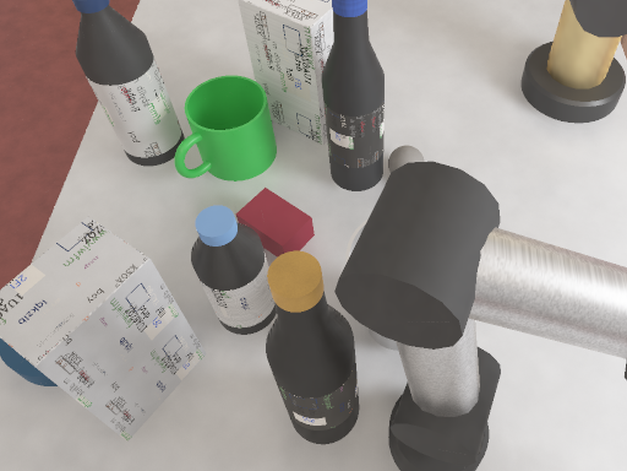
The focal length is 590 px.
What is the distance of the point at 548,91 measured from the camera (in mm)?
667

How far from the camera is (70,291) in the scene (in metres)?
0.416

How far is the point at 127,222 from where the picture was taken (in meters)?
0.656

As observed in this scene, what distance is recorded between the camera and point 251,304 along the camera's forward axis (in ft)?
1.731

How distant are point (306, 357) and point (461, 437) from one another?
111mm

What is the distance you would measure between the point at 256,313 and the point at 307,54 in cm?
25.8

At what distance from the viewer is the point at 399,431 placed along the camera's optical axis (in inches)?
15.94

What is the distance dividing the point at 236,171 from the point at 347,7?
0.243 metres

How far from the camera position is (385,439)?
50.2cm

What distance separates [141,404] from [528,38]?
2.135ft

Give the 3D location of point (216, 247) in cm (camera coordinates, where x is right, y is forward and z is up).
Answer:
(-7.5, 47.4, -0.9)

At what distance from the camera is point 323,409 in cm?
43.2

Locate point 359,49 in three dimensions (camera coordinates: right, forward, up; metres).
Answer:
(0.040, 0.512, 0.163)

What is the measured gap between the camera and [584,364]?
1.701 ft

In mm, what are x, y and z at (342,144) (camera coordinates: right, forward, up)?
(29, 594, 92)

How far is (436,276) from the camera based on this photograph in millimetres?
243
